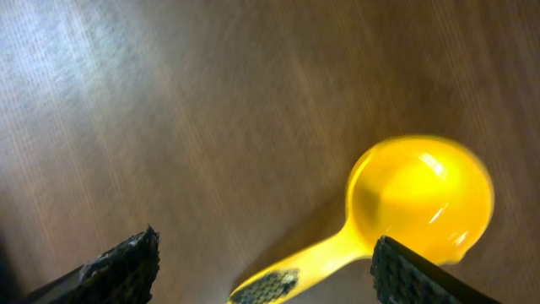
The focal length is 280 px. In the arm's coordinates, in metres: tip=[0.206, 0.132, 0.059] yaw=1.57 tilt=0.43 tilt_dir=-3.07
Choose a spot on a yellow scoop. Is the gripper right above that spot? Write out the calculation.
Yellow scoop: pixel (418, 202)
Spot straight below the gripper: (272, 204)
Error right in the image ≈ 0.088 m
Error up in the image ≈ 0.003 m
Image right, in the arm's axes = (cos(yaw), sin(yaw)) = (cos(1.57), sin(1.57)) = (0.001, 1.000)
Image up, in the arm's axes = (-sin(yaw), cos(yaw)) = (-1.000, 0.001)
Move = error right × image right + error up × image up = 0.088 × (0.001, 1.000) + 0.003 × (-1.000, 0.001) = (-0.003, 0.088) m
Goal = tip + move = (0.206, 0.132) + (-0.003, 0.088) = (0.203, 0.220) m
Distance to move = √((-0.003)² + 0.088²) = 0.088 m
Lined up (within 0.02 m)? 0.088 ≥ 0.02, so no
